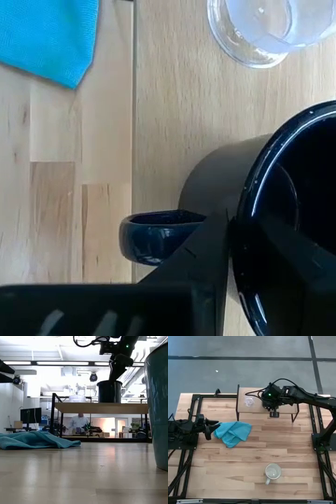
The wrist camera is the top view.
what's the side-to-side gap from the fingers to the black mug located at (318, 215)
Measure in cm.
right: 4.8cm
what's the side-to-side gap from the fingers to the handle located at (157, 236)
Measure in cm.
left: 2.9cm
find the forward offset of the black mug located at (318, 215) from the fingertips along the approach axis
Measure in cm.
5.3cm
